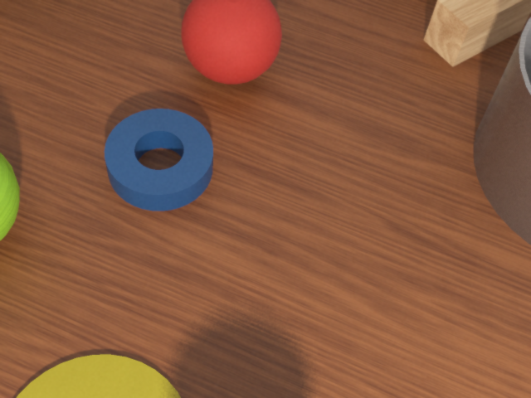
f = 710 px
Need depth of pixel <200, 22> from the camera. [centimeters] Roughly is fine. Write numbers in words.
forty-eight centimetres
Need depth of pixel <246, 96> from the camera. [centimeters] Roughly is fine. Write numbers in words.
fifty-two centimetres
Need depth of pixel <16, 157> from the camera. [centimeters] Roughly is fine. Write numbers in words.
forty-eight centimetres
